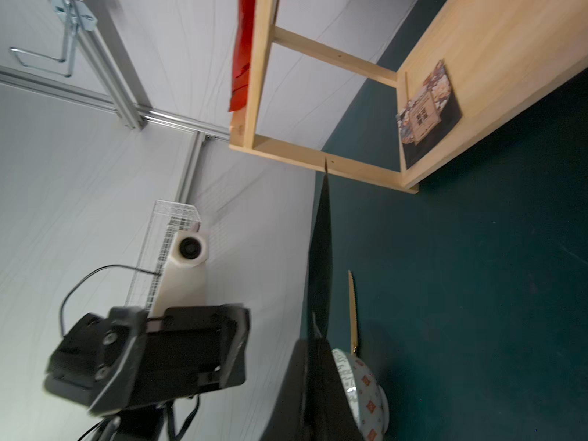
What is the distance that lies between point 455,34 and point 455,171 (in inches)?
5.52

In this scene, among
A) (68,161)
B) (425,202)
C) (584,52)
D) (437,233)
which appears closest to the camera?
(584,52)

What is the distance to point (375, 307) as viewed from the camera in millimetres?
336

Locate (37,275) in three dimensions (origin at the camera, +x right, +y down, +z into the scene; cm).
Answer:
(-61.8, 12.4, 63.6)

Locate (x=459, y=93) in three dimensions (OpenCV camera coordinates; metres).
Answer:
(0.163, -0.116, 0.232)

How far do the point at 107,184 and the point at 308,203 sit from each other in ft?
1.914

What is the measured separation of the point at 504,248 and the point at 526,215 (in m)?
0.028

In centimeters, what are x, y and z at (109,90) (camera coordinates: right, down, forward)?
(-43.1, -28.4, 59.6)

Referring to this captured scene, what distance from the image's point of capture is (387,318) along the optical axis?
0.306 m

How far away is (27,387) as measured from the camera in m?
0.588

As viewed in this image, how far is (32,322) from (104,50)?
1.957 ft

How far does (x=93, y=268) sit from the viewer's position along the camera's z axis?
66.0cm

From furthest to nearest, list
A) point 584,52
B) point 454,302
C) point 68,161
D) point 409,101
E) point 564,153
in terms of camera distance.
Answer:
point 68,161 → point 409,101 → point 454,302 → point 564,153 → point 584,52

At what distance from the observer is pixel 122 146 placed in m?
0.742

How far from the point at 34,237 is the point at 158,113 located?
0.426 meters

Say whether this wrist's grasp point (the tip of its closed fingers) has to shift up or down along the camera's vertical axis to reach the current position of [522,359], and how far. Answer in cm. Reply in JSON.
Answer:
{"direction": "down", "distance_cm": 4.0}

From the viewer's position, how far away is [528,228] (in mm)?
171

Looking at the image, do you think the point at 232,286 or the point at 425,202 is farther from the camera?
the point at 232,286

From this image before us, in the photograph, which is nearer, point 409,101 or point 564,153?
point 564,153

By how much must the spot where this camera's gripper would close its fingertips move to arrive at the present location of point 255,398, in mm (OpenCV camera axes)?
(-104, 388, 571)

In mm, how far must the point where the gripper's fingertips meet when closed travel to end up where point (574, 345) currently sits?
166

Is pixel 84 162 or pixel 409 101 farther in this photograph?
pixel 84 162

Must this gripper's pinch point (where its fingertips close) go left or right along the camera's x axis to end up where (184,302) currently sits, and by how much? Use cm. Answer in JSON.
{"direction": "left", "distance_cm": 10.4}

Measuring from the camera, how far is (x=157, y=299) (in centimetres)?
22.3

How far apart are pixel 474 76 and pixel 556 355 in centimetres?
21.4

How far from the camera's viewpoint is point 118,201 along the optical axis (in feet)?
2.323

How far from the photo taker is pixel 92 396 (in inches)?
7.72
